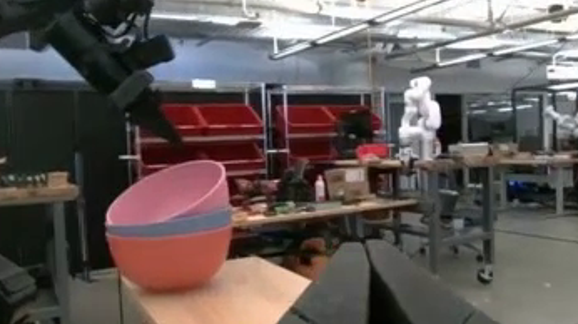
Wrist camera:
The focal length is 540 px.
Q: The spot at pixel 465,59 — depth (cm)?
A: 568.2 cm.
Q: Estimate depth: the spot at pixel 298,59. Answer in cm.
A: 555.5 cm.
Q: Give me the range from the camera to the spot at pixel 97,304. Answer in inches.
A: 146.0 in.
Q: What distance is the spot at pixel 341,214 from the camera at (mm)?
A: 3375 mm.
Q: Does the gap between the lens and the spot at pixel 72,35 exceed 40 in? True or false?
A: False.
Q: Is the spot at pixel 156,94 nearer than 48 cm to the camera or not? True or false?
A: False.
